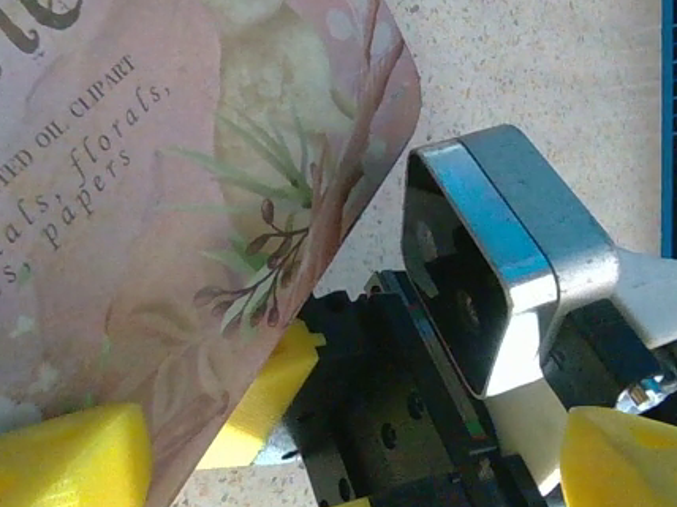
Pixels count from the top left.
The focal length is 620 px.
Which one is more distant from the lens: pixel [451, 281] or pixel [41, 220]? It would be pixel [451, 281].
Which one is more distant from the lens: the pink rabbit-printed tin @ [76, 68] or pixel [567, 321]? It would be pixel [567, 321].
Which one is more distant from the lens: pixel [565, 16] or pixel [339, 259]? It would be pixel [565, 16].
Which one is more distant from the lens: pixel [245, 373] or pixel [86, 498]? It would be pixel [245, 373].
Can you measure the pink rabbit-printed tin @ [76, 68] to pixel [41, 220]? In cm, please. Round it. Straight line: 2 cm.
